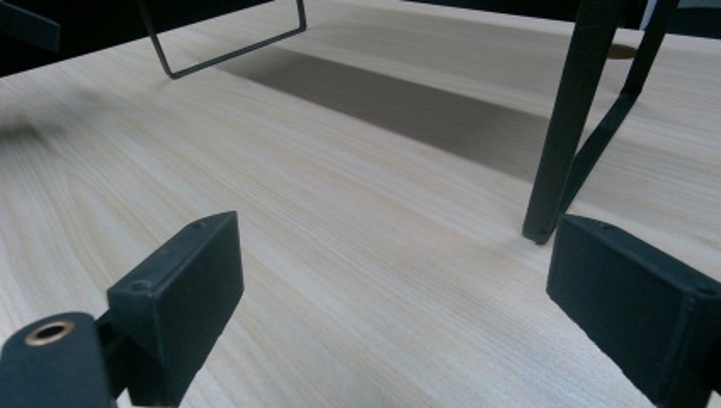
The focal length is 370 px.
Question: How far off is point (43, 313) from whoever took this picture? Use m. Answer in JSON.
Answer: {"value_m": 0.237}

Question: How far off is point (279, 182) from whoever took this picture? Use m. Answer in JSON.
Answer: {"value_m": 0.331}

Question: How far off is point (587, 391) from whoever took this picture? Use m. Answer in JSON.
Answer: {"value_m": 0.179}

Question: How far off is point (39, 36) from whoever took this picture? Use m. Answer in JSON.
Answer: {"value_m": 0.429}

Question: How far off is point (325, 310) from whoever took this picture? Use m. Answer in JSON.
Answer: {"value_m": 0.225}

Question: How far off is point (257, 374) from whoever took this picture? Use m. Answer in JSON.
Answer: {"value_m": 0.197}

